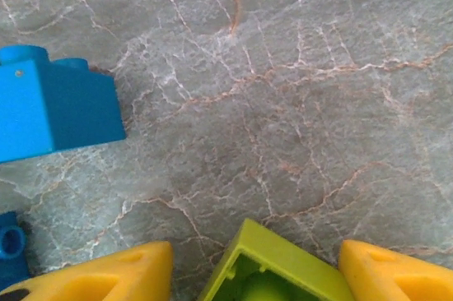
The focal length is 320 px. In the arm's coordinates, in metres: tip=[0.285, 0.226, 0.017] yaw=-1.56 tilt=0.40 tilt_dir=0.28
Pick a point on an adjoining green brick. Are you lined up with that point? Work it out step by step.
Adjoining green brick: at (269, 288)
Going straight down, the gripper lands at: (256, 256)
Gap right in the image ≈ 0.005 m
Gap up in the image ≈ -0.002 m
Image right, in the arm's axes = (cos(yaw), sin(yaw)) = (cos(-1.56), sin(-1.56)) = (0.011, -1.000)
Image up, in the arm's axes = (-sin(yaw), cos(yaw)) = (1.000, 0.011)
Move = gap right × image right + gap up × image up = 0.005 × (0.011, -1.000) + (-0.002) × (1.000, 0.011) = (-0.002, -0.005) m
New position = tip + move = (0.285, 0.226) + (-0.002, -0.005) = (0.283, 0.221) m
Distance to move = √((-0.002)² + (-0.005)²) = 0.005 m
Lined up (within 0.02 m)? 0.005 < 0.02, so yes
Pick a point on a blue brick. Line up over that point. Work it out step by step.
Blue brick: at (49, 107)
Going straight down, the gripper lands at: (256, 256)
Gap right in the image ≈ -0.040 m
Gap up in the image ≈ 0.042 m
Image right, in the arm's axes = (cos(yaw), sin(yaw)) = (cos(-1.56), sin(-1.56)) = (0.011, -1.000)
Image up, in the arm's axes = (-sin(yaw), cos(yaw)) = (1.000, 0.011)
Move = gap right × image right + gap up × image up = -0.040 × (0.011, -1.000) + 0.042 × (1.000, 0.011) = (0.042, 0.040) m
New position = tip + move = (0.285, 0.226) + (0.042, 0.040) = (0.327, 0.266) m
Distance to move = √(0.042² + 0.040²) = 0.058 m
Lined up to begin with (within 0.02 m)? 0.058 ≥ 0.02, so no
